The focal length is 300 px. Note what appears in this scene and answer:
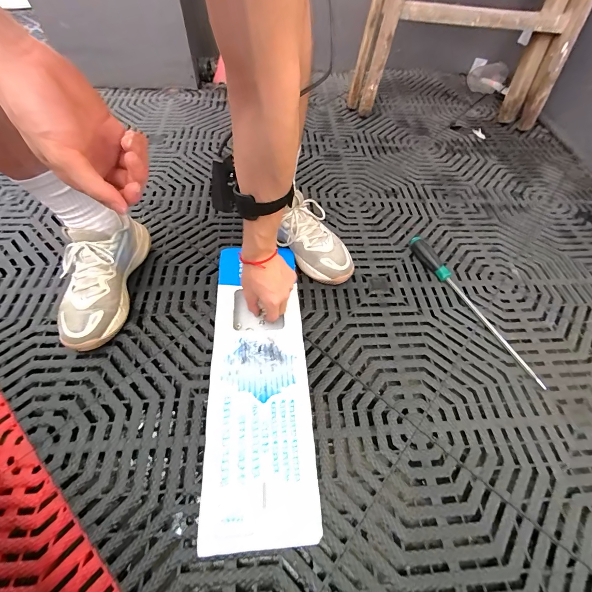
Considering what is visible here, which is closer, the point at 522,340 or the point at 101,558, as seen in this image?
the point at 101,558

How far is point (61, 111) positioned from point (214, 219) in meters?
0.478

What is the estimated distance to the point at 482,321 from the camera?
0.569 m

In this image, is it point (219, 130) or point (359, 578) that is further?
point (219, 130)

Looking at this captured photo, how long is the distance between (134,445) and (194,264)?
0.345 meters

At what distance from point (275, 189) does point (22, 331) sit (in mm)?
519

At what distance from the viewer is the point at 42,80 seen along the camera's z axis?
21.6 cm

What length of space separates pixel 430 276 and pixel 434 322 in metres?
0.112

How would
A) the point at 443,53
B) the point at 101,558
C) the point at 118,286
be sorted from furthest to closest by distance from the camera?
1. the point at 443,53
2. the point at 118,286
3. the point at 101,558

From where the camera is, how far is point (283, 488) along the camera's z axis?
37.8cm

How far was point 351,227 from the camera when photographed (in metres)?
0.714

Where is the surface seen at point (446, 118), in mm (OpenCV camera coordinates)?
(520, -613, 1025)

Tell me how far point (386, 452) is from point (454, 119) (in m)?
1.086

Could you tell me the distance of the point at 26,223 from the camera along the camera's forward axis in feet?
2.155

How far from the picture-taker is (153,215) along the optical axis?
2.268 ft

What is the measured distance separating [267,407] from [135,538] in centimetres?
22.1

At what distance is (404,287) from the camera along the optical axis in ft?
2.017

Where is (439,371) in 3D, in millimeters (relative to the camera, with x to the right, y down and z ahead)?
(250, 131, 518)

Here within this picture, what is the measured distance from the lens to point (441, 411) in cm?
47.8

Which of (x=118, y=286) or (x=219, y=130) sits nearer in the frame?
(x=118, y=286)

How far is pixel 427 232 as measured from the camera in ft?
2.361

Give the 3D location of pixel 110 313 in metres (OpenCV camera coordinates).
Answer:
(-0.312, 0.030, 0.500)

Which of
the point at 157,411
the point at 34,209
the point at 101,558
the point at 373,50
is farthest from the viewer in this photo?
the point at 373,50
